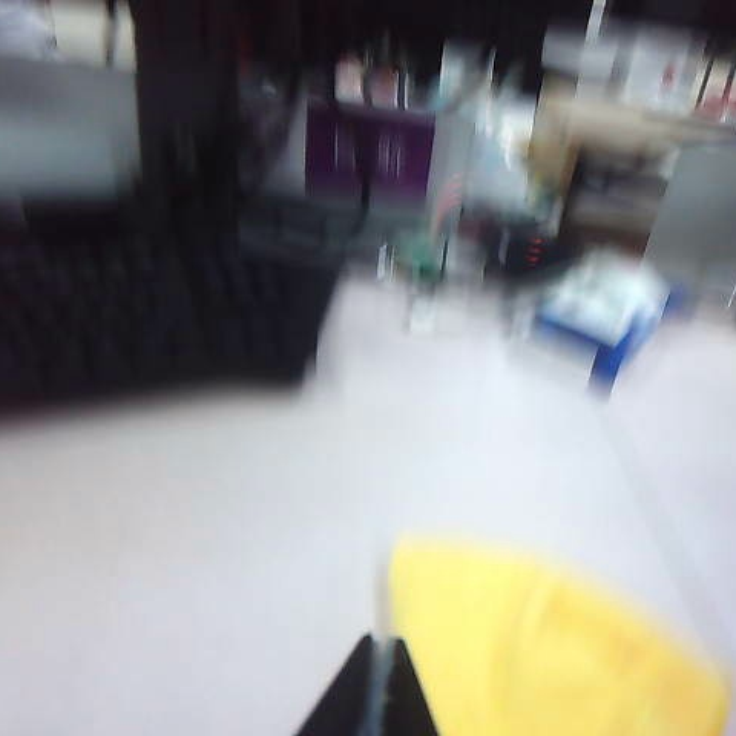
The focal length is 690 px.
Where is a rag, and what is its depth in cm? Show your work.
Location: (545, 652)
Opposite edges: (397, 636), (672, 636)
Span in pixels = 672 − 397 = 275 px
Actual span ≈ 12.6 cm
Depth = focal length × actual span ÷ span in pixels = 690 × 12.6 ÷ 275 = 31.6 cm
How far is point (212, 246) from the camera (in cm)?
54.0
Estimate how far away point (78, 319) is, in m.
0.454
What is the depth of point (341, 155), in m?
0.613
